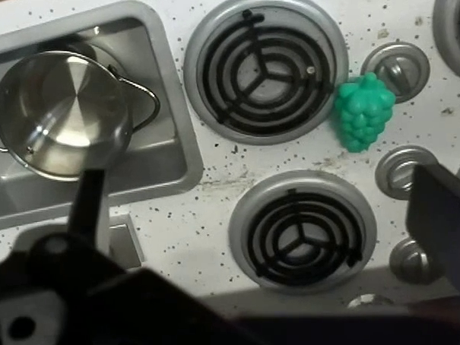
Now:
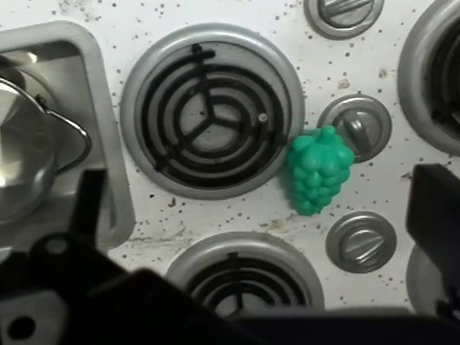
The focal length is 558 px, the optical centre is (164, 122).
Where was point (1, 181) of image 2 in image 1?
[85, 142]
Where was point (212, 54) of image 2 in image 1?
[261, 17]
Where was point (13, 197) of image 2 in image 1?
[97, 154]
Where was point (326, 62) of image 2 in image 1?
[365, 15]
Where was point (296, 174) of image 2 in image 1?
[343, 117]
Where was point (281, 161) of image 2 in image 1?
[330, 106]
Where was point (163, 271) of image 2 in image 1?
[231, 211]
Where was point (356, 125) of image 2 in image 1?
[396, 70]
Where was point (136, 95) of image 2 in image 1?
[196, 59]
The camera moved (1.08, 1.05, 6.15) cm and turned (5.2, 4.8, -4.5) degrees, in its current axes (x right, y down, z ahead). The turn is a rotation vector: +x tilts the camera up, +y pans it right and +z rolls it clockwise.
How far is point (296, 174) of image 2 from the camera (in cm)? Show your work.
Match in image 1: (343, 117)
Lens distortion: small
With the camera's turn undone = (343, 117) rotated by (-5.2, -4.8, 4.5) degrees = (291, 179)
Parallax in x = 291 - 296 = -5 px, too small to triangulate
Depth by eye ≈ 39.7 cm
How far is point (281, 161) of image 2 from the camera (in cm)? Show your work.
Match in image 1: (330, 106)
Lens distortion: small
With the camera's turn undone = (330, 106) rotated by (-5.2, -4.8, 4.5) degrees = (279, 168)
Parallax in y = 168 - 161 = 7 px, too small to triangulate
Depth by eye ≈ 41.7 cm
